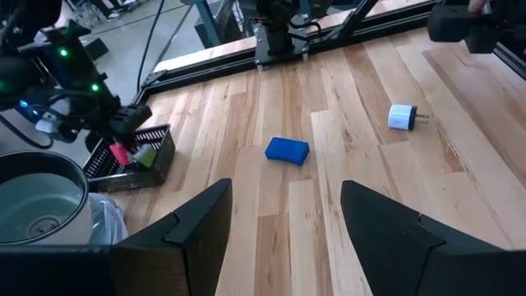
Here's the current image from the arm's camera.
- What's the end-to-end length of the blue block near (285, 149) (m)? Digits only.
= 0.061
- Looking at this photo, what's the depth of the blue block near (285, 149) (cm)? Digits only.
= 40.9
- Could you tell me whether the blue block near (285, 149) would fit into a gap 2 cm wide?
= no
